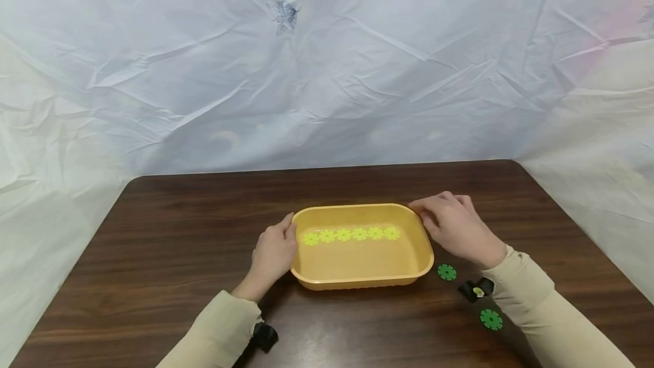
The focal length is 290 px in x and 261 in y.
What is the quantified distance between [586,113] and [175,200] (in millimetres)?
882

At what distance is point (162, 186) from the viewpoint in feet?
2.275

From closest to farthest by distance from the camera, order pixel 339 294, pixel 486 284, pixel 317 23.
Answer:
pixel 486 284, pixel 317 23, pixel 339 294

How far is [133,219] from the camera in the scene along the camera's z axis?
2.020 ft

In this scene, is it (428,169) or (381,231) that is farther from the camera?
(428,169)

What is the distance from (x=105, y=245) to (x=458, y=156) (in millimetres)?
822

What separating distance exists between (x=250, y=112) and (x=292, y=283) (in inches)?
14.52

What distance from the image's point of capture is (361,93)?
529 millimetres

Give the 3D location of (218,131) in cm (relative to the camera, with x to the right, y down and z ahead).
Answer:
(-23.4, -12.7, 61.1)

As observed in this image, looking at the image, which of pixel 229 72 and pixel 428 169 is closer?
pixel 229 72

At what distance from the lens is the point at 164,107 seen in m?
0.528

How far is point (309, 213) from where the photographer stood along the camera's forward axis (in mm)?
581

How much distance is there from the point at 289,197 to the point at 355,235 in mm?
183

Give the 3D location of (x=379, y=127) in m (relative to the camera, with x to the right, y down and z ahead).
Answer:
(0.117, -0.139, 0.622)

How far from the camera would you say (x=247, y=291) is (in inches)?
16.10

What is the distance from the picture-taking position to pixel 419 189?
2.230 ft

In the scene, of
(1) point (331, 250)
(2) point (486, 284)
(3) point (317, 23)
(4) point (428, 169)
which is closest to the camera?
(2) point (486, 284)

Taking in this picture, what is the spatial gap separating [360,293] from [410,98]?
414 mm

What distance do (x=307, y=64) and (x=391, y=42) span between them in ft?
0.489

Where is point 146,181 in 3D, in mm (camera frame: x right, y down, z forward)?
(-444, -9, 706)

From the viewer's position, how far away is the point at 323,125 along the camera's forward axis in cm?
59.4

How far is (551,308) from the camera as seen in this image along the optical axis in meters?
0.364

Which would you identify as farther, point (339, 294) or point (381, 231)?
point (381, 231)
